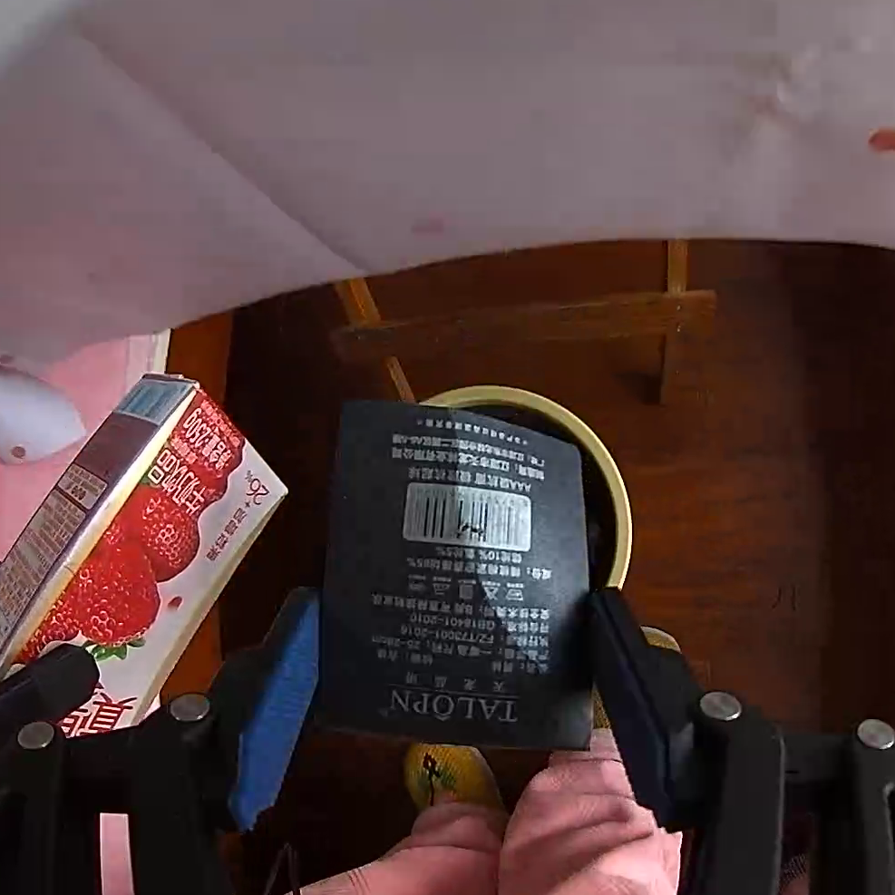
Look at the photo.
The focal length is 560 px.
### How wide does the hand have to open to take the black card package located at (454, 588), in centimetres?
Approximately 5.3 centimetres.

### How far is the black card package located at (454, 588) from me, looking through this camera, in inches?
Approximately 4.1 inches.

